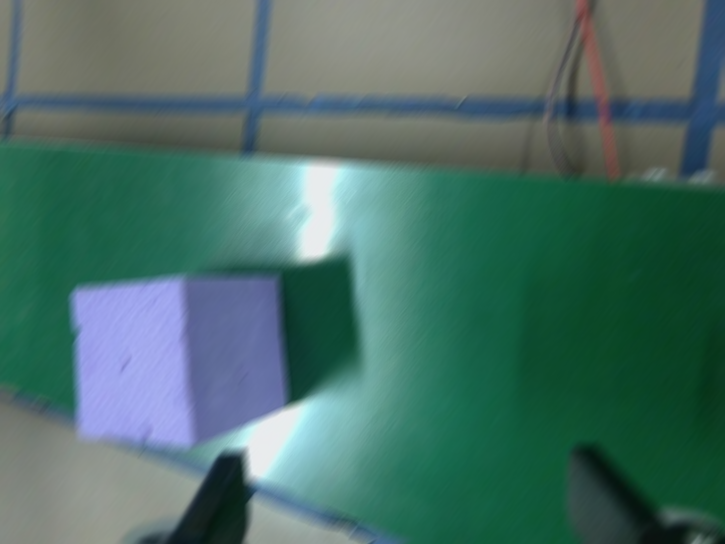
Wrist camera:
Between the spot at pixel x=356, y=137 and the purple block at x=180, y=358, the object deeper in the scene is the spot at pixel x=356, y=137.
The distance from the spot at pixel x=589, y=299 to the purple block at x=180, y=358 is 142mm.
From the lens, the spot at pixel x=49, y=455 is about 422mm away.
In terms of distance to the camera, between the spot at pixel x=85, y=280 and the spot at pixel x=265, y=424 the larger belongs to the spot at pixel x=85, y=280.
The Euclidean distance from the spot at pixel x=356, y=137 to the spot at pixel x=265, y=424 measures 159mm.
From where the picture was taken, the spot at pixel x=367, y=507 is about 216mm away.
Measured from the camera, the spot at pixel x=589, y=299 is 180mm away.
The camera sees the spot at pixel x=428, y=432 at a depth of 205mm.
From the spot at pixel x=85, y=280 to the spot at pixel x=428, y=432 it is 202mm.
